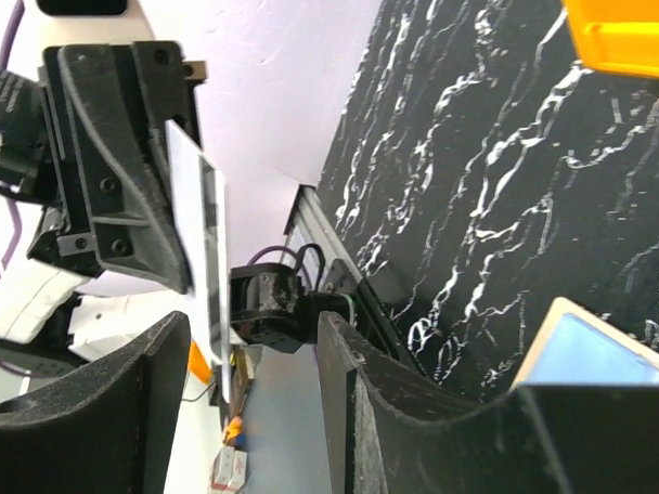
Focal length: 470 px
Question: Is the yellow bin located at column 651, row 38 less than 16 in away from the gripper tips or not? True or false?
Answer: True.

